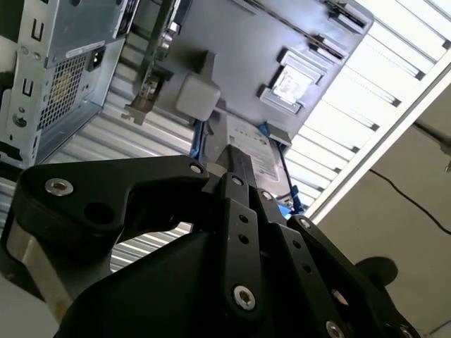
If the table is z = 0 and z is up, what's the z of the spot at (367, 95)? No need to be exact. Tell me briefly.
Measured up from the table, the spot at (367, 95) is at 0.00 m.
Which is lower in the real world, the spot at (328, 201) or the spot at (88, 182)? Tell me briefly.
The one that's lower is the spot at (328, 201).
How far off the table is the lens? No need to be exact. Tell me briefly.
The camera is 0.35 m above the table.
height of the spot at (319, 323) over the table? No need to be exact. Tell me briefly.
The spot at (319, 323) is 0.32 m above the table.
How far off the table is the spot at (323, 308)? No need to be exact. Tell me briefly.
Measured up from the table, the spot at (323, 308) is at 0.31 m.
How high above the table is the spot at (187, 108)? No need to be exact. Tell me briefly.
Relative to the table, the height of the spot at (187, 108) is 0.14 m.
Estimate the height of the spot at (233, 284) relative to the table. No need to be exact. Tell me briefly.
Relative to the table, the height of the spot at (233, 284) is 0.31 m.
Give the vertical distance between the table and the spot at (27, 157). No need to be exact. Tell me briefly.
Measured up from the table, the spot at (27, 157) is at 0.17 m.
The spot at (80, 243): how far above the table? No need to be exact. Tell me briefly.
Measured up from the table, the spot at (80, 243) is at 0.30 m.
